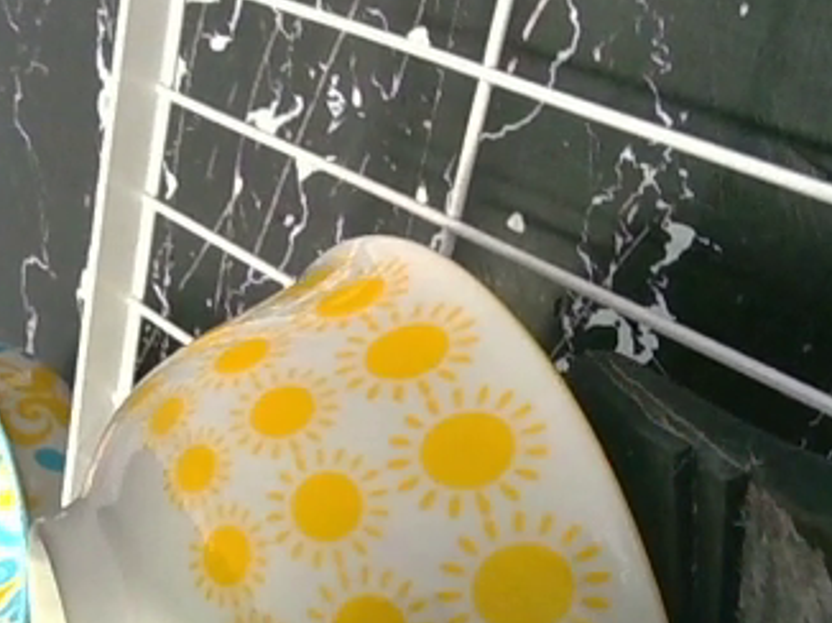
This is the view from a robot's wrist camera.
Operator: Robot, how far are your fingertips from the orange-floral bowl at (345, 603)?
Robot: 5.3 cm from the fingertips.
